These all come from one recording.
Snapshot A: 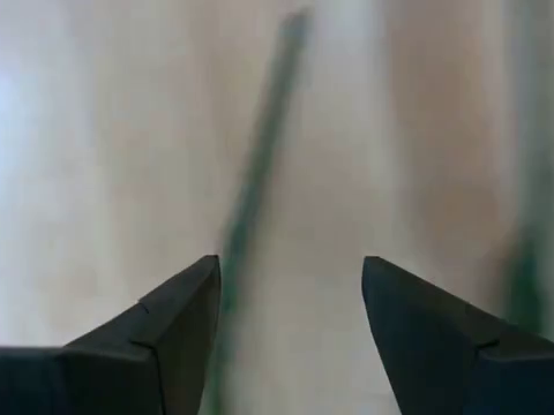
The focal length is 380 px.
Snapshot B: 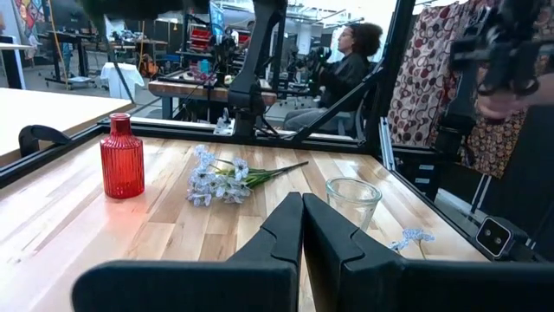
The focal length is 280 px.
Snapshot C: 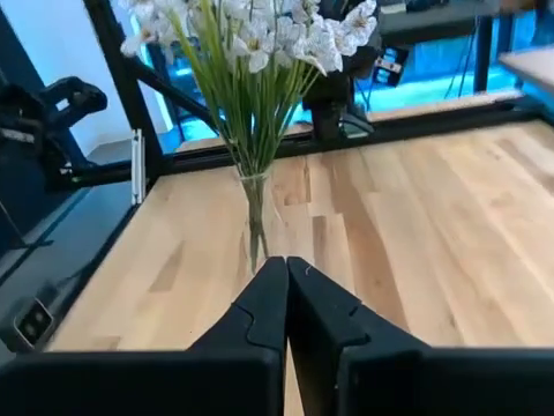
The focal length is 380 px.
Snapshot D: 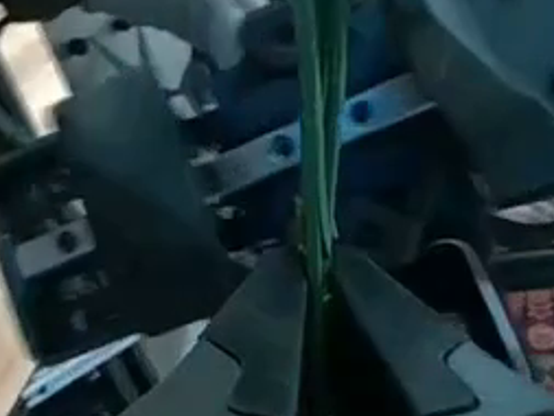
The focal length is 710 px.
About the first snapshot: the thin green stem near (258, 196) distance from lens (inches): 6.8
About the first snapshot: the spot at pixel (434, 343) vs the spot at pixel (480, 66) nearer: spot at pixel (434, 343)
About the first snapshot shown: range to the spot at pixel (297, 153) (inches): 6.6
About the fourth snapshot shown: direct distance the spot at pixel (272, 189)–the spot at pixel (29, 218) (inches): 2.7
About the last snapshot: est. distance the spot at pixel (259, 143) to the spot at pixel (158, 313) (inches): 1.9
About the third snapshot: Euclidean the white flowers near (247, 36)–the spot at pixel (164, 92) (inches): 17.9
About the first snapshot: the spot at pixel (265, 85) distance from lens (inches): 6.5
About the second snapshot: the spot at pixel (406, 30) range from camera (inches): 27.6
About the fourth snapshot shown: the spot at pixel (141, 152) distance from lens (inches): 6.8
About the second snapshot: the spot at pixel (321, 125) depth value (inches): 30.4
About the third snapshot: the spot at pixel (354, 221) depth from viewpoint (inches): 20.9
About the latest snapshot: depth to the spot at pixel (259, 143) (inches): 6.9
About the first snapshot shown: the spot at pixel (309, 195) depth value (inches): 6.7
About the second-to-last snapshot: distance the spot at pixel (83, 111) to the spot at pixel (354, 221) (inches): 29.2
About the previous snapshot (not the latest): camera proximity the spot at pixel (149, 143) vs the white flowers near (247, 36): white flowers near (247, 36)
